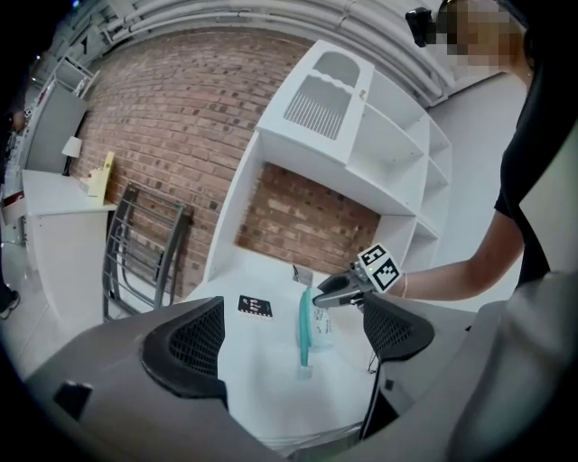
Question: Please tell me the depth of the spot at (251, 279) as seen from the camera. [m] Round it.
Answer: 0.53 meters

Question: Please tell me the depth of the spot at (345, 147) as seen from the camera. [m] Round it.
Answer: 0.38 meters

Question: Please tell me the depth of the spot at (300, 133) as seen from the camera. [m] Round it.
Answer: 0.36 meters

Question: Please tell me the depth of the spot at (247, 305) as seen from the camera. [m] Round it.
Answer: 0.36 meters

